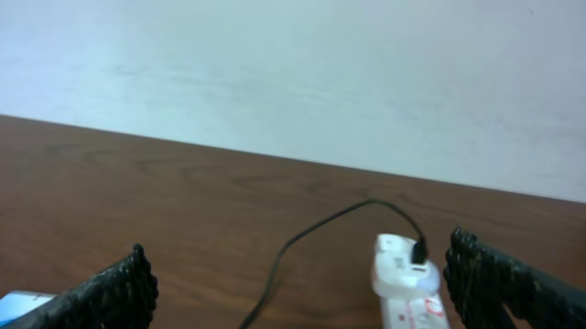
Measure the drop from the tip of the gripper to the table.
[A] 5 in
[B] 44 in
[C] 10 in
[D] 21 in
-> [C] 10 in
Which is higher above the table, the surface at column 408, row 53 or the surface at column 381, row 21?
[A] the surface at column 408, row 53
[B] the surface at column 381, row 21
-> [B] the surface at column 381, row 21
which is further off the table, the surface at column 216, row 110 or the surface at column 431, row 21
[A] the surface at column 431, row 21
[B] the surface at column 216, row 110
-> [A] the surface at column 431, row 21
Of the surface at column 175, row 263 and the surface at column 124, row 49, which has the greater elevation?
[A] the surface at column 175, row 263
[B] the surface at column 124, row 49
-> [B] the surface at column 124, row 49
